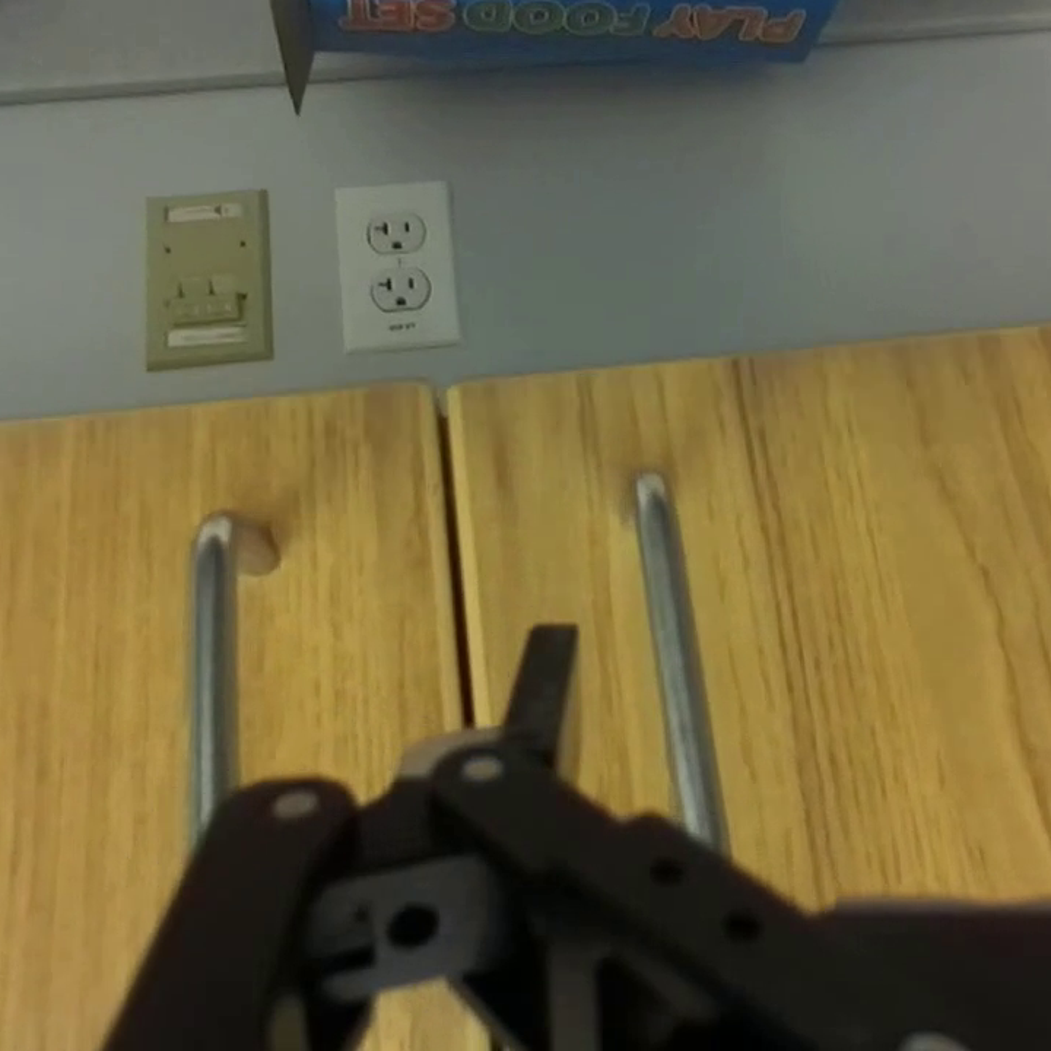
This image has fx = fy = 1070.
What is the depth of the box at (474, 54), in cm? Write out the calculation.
True size ≈ 30.0 cm
Opposite edges: (280, 54), (807, 54)
Apparent size = 807 - 280 = 527 px
Depth = focal length * true size / apparent size = 1070 * 30.0 / 527 = 60.9 cm
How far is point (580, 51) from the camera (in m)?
0.616
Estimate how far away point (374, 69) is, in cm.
68.0
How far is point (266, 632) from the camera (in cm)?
20.7
